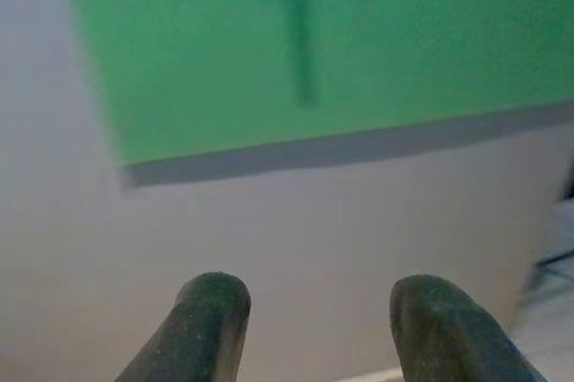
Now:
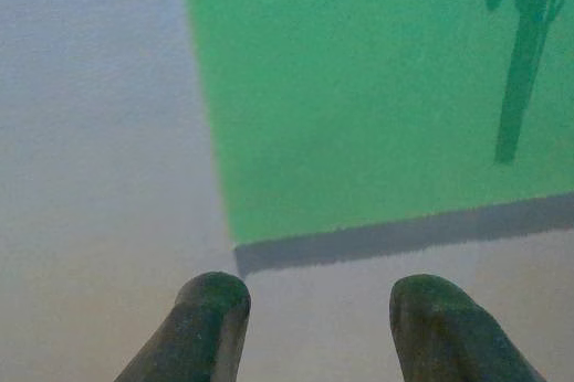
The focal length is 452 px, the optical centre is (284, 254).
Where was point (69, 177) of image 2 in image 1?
[61, 88]
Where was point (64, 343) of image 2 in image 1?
[46, 226]
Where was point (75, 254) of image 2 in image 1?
[61, 148]
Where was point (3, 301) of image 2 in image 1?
[6, 182]
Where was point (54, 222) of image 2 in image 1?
[49, 121]
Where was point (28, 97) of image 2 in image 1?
[40, 31]
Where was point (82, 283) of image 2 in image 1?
[63, 173]
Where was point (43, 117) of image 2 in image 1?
[48, 45]
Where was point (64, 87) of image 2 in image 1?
[63, 26]
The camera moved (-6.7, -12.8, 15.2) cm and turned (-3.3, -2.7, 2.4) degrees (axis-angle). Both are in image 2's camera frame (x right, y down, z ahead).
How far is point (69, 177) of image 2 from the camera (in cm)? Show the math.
Match in image 1: (61, 88)
Lens distortion: small
With the camera's turn undone = (61, 88) rotated by (3.3, 2.7, -2.4) degrees = (75, 71)
Shift in y = 71 - 177 = -106 px
Pixels from centre = 71 - 254 = -183 px
Depth = (focal length × move down - pixels from centre × move ahead) / shift = (452 × (-12.8) - (-183) × 15.2) / (-106) = (-5785.6 - (-2781.6)) / (-106) = -3004 / (-106) = 28.3 cm
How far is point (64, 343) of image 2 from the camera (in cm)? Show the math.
Match in image 1: (46, 226)
Lens distortion: small
With the camera's turn undone = (46, 226) rotated by (3.3, 2.7, -2.4) degrees = (70, 210)
Shift in y = 210 - 343 = -133 px
Pixels from centre = 210 - 254 = -44 px
Depth = (focal length × move down - pixels from centre × move ahead) / shift = (452 × (-12.8) - (-44) × 15.2) / (-133) = (-5785.6 - (-668.8)) / (-133) = -5116.8 / (-133) = 38.5 cm
